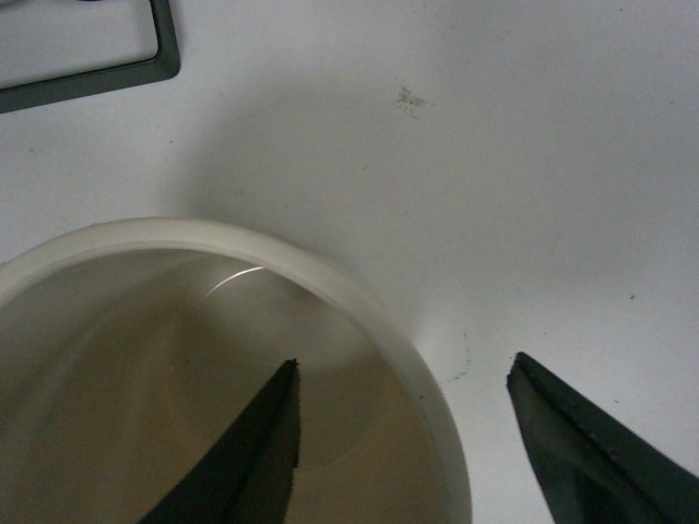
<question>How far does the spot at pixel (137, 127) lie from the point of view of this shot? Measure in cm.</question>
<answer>I'd estimate 15.2 cm.</answer>
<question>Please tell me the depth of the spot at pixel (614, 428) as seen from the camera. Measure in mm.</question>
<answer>Around 74 mm.</answer>
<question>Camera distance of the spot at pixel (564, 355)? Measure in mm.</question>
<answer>Its depth is about 149 mm.</answer>
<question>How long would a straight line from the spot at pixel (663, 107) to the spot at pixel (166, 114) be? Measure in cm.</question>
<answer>Straight line: 16.9 cm.</answer>
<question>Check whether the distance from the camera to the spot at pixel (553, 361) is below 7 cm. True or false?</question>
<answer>false</answer>
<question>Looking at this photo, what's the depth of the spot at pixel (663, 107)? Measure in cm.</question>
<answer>14.4 cm.</answer>
